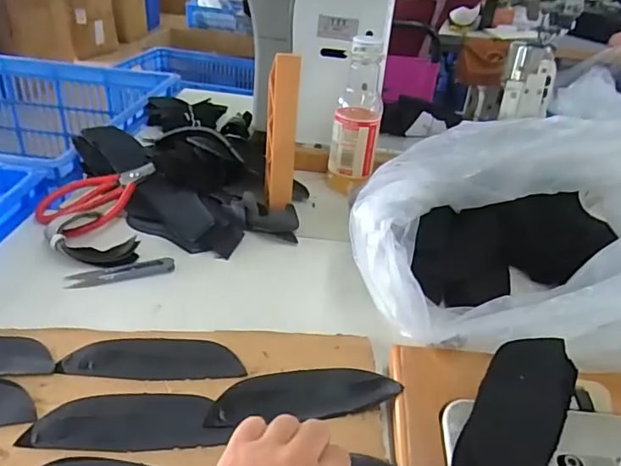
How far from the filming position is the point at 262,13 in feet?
2.40

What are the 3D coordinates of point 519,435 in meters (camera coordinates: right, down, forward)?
(0.125, 0.121, 0.301)

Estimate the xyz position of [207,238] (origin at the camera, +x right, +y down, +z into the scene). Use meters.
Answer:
(-0.113, 0.006, 0.554)

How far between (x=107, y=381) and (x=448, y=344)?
0.27m

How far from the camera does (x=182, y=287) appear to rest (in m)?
0.51

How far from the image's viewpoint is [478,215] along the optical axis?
22.05 inches

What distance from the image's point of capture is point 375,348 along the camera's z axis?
17.60 inches

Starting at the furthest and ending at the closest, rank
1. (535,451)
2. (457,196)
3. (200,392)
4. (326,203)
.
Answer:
(326,203) → (457,196) → (200,392) → (535,451)

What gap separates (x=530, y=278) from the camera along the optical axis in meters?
0.56

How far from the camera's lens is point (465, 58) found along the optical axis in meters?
1.95

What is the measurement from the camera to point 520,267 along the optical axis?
1.882 feet

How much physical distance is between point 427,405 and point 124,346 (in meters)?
0.25

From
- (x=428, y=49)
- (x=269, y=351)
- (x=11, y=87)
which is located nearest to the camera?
(x=269, y=351)

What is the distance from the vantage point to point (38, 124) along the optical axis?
114.1 cm

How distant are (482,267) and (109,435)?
1.307 feet

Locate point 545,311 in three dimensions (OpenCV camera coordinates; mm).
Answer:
(187, 62, 401)

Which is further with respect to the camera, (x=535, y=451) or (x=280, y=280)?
(x=280, y=280)

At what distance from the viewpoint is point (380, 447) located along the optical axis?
36.1 centimetres

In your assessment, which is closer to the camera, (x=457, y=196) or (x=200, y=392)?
(x=200, y=392)

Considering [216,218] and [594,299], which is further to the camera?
[216,218]

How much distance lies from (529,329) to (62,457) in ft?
1.14

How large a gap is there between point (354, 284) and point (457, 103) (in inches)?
93.35

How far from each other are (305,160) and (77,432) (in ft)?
1.68
